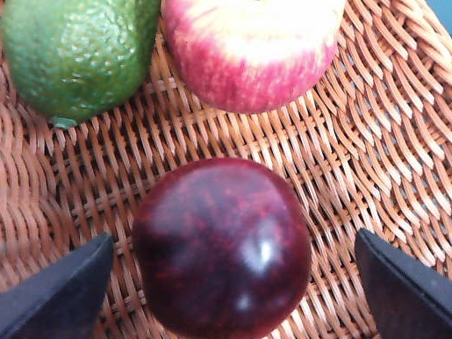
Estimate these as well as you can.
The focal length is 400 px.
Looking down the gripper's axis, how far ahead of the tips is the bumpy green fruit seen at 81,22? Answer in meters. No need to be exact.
~0.04 meters
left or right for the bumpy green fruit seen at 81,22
Left
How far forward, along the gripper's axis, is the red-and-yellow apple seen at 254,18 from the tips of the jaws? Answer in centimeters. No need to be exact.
~3 centimeters
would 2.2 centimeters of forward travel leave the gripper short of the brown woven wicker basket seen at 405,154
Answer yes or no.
Yes
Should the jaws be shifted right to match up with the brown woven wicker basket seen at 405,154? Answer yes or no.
Yes
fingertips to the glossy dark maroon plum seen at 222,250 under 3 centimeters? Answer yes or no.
Yes
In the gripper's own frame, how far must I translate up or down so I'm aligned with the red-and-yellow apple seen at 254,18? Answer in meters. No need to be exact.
Up by 0.06 meters
